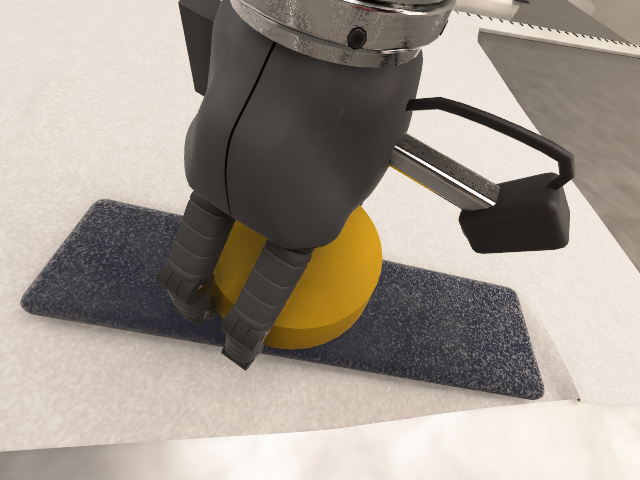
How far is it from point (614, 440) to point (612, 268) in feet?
0.84

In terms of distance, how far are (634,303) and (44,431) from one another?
67.2cm

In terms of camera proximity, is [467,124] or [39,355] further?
[467,124]

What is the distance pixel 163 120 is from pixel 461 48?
0.81 metres

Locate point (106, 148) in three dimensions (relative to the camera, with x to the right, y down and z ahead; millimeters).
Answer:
(-262, -112, 331)

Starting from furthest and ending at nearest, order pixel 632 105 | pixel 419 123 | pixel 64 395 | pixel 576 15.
1. pixel 576 15
2. pixel 632 105
3. pixel 419 123
4. pixel 64 395

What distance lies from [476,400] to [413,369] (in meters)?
0.08

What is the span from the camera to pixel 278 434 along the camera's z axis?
222 mm

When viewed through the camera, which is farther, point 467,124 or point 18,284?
point 467,124

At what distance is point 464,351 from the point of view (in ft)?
0.87

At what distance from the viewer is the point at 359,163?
0.08 m

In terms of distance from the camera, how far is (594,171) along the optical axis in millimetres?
555

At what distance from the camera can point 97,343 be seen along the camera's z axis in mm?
227

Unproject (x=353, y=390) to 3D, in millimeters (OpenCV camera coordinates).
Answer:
(31, 139, 249)

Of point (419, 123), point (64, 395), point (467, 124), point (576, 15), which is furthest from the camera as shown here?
point (576, 15)

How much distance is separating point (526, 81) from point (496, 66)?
0.290ft

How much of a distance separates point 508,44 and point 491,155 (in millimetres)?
646

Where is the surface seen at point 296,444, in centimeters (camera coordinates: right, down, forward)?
(-1.9, 16.7, 22.1)

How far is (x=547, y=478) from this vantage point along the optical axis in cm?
24.7

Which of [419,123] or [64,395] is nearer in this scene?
[64,395]

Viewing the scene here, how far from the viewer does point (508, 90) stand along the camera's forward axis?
2.199 feet

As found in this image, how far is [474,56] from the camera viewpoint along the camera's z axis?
0.74 meters

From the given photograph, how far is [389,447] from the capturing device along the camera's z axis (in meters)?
0.23
